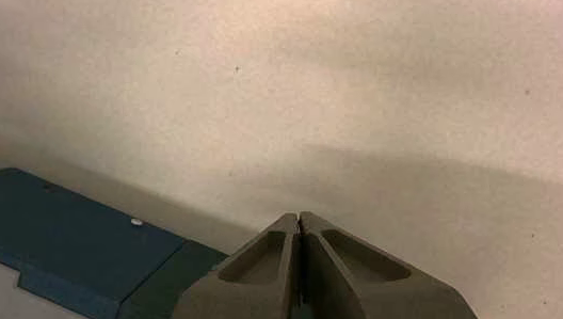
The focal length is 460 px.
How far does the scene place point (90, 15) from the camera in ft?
0.750

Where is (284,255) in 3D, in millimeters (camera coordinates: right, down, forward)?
(1, 22, 103)

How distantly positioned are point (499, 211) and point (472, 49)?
0.078 m

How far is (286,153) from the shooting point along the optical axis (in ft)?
0.740

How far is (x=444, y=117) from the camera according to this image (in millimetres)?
215

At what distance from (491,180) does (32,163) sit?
235 mm

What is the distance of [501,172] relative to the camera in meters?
0.215

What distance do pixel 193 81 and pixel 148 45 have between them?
30 millimetres

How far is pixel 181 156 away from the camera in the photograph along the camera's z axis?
0.761 ft

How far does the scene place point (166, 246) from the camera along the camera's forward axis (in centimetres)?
20.0

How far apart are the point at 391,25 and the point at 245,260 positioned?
0.154 metres

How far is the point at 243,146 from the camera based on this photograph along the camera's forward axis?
22.8 centimetres

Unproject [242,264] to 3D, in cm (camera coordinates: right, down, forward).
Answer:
(-0.8, 2.2, 9.8)

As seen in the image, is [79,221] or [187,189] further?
[187,189]

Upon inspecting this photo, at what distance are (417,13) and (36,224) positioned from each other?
18.9 cm

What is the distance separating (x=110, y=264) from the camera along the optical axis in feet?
0.564

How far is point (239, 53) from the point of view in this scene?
222 mm

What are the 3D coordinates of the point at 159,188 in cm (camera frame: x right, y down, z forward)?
(-6.4, 1.5, 23.5)
